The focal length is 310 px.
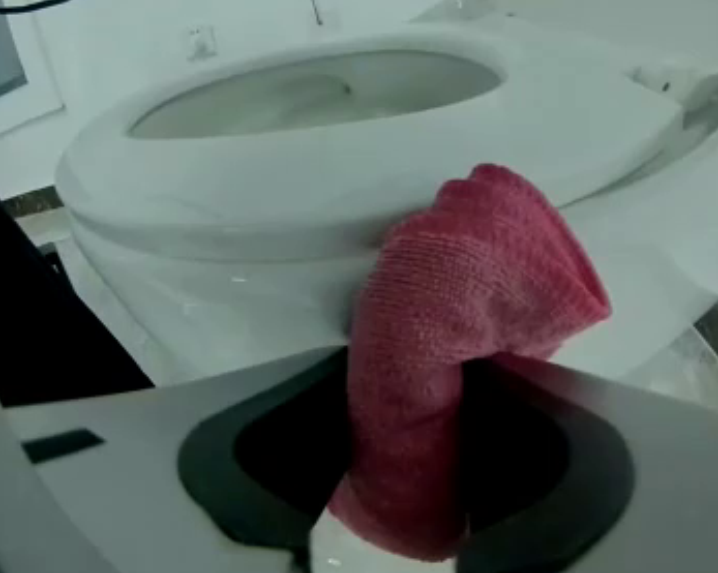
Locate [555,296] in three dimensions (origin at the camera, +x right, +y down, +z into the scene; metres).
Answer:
(0.063, 0.006, 0.091)

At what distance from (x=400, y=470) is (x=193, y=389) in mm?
65

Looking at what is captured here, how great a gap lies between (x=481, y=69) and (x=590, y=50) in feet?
0.322

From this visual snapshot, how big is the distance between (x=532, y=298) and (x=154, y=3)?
1.057m

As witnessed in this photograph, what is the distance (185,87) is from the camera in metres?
0.258

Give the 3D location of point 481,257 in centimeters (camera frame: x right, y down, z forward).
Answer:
(3.4, -0.7, 8.3)

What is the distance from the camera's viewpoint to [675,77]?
0.097 metres

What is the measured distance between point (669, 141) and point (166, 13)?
105.2 centimetres

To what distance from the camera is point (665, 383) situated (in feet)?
1.251

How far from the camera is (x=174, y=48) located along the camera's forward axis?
66.3 cm

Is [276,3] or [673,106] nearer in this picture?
[673,106]

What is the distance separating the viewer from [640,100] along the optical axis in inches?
3.77

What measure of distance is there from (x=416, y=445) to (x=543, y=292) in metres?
0.061

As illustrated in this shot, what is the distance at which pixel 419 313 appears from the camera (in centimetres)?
8.7

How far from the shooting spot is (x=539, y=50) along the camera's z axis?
161 millimetres

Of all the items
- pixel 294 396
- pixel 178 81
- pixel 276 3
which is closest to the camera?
pixel 294 396

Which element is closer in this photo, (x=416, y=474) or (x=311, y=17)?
(x=416, y=474)

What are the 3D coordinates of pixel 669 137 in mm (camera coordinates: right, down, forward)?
(131, -55, 83)

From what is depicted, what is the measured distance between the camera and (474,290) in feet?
0.278

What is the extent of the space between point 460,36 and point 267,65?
213 millimetres

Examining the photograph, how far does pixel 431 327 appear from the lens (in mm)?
87

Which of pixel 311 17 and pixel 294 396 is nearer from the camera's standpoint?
pixel 294 396

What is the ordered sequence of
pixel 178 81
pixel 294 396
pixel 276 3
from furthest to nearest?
pixel 276 3 > pixel 178 81 > pixel 294 396
